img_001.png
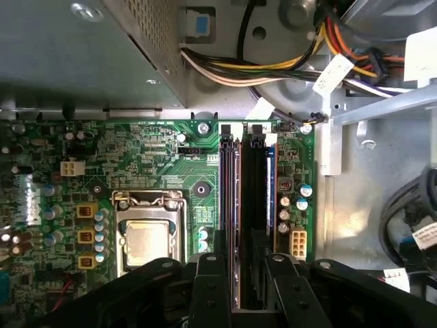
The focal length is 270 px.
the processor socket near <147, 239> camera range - 190 mm
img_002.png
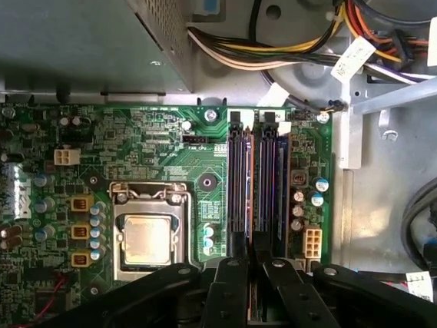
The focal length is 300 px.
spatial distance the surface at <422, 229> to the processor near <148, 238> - 192 mm
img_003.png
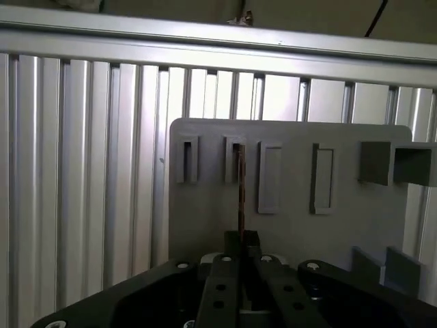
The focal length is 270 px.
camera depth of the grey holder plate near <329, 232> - 233 mm
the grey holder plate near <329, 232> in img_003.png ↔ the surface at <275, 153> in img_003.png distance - 85 mm
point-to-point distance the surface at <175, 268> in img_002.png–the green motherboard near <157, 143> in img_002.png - 103 mm
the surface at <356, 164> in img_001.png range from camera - 208 mm
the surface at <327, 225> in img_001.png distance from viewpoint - 209 mm
